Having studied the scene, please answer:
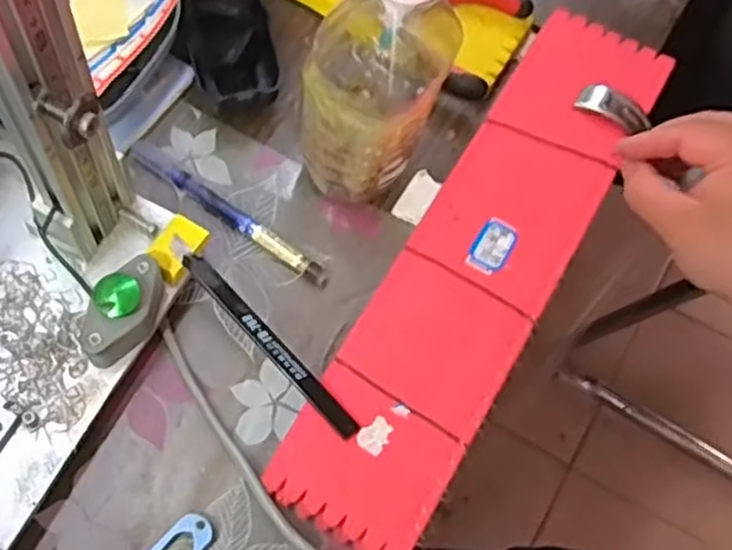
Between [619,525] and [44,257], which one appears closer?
[44,257]

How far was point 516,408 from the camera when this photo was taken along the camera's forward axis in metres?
1.12

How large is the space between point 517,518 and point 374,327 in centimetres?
76.4

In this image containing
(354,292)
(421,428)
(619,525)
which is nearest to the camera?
(421,428)

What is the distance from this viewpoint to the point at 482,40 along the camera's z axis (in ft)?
1.66

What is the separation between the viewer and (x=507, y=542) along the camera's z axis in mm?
1066

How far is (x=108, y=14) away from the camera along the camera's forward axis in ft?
1.45

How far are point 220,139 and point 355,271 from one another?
0.398 feet

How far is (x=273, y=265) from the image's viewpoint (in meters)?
0.44

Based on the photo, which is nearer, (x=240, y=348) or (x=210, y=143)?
(x=240, y=348)

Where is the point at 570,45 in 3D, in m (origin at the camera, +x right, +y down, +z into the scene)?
(0.122, -0.139, 0.502)

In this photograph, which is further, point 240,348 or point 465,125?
point 465,125

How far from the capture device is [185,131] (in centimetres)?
47.0

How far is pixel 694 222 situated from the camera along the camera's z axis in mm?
424

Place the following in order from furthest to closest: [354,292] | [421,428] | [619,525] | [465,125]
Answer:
[619,525] > [465,125] > [354,292] > [421,428]

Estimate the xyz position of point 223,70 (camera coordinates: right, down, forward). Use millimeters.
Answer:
(-90, -126, 477)

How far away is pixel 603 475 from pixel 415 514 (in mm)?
792

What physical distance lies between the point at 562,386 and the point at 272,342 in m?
0.81

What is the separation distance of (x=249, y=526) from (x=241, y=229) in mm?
167

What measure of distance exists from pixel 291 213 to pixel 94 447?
6.95 inches

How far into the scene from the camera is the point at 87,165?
0.36 m

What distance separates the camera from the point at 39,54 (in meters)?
0.28

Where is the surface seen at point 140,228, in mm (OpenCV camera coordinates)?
(-126, -26, 415)
